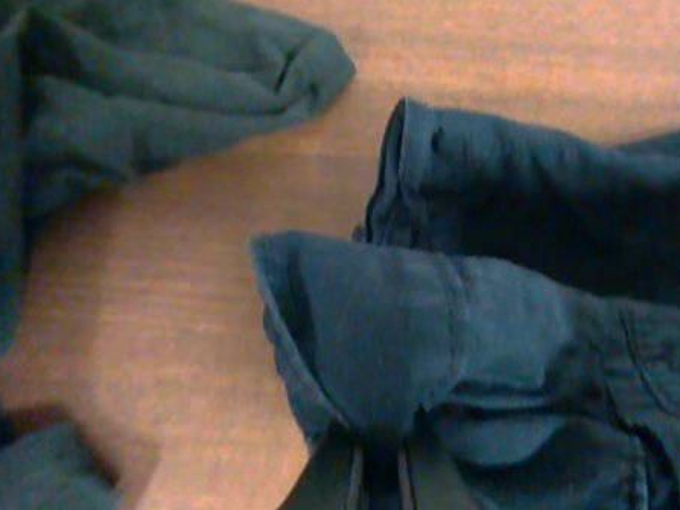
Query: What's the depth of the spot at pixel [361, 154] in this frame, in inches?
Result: about 10.8 in
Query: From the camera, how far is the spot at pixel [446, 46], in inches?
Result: about 11.4 in
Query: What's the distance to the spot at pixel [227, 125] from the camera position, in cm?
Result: about 25.1 cm
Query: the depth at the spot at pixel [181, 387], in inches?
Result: about 9.7 in
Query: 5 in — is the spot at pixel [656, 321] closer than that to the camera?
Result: no
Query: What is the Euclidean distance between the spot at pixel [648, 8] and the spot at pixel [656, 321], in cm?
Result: about 20.0 cm
